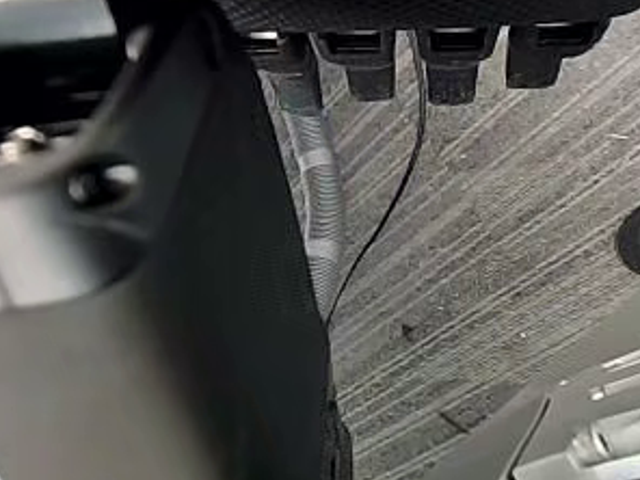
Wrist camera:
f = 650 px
How far is the spot at pixel (236, 22) from me, looking through this camera, in inches?
3.8 in

Is the spot at pixel (606, 299) less than 30 in from the camera? (Y/N)
Y

What is the distance between the camera and the spot at pixel (634, 5), in inches?
3.5 in

